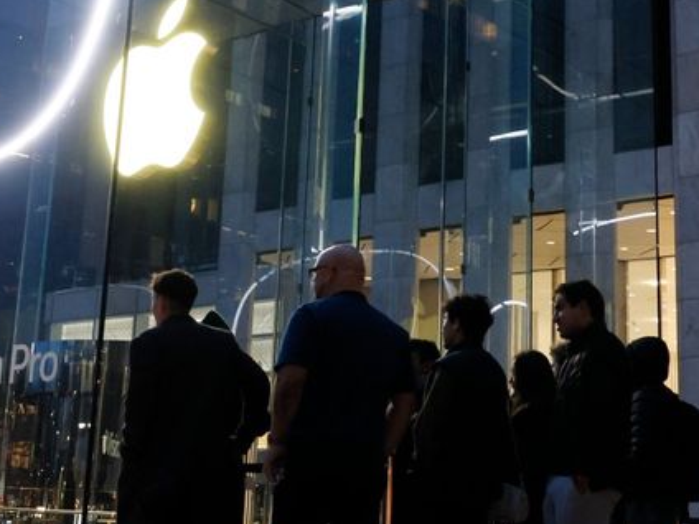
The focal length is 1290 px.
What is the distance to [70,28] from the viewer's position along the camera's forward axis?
396 inches

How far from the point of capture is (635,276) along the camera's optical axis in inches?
886

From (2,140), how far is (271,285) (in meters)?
2.48

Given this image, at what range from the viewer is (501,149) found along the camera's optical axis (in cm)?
1367

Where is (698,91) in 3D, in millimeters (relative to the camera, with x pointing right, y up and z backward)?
(5754, 2828, -21205)

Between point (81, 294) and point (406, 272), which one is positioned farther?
point (406, 272)

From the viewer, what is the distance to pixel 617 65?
15.3 metres

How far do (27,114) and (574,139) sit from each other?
6595mm

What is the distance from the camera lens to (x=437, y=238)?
13.1 m

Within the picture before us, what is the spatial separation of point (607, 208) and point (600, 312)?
849cm

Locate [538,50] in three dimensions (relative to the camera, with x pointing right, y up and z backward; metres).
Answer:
(2.09, 2.36, -14.22)

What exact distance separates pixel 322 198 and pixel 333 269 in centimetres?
529

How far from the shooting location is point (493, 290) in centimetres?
1305

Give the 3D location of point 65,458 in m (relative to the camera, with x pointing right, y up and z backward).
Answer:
(-2.02, -1.39, -9.30)

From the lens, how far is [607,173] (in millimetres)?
14606

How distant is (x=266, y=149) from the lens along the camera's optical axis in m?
11.0

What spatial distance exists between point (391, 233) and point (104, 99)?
3.79 meters

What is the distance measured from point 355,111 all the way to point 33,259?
284cm

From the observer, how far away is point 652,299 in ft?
73.6
